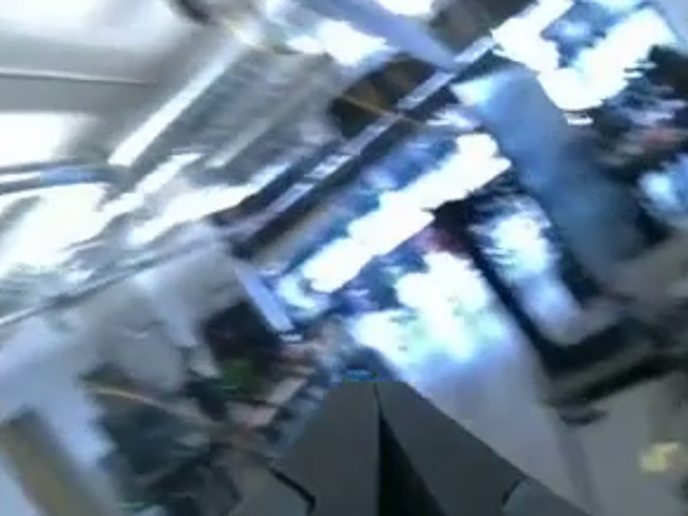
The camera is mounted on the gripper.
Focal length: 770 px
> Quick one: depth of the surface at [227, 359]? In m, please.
about 3.96 m
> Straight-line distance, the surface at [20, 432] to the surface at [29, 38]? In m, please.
about 2.22 m
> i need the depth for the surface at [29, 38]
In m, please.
about 2.64 m
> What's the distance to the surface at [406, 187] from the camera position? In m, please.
about 3.57 m
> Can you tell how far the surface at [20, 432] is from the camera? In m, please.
about 3.93 m
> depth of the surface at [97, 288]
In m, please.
about 4.06 m
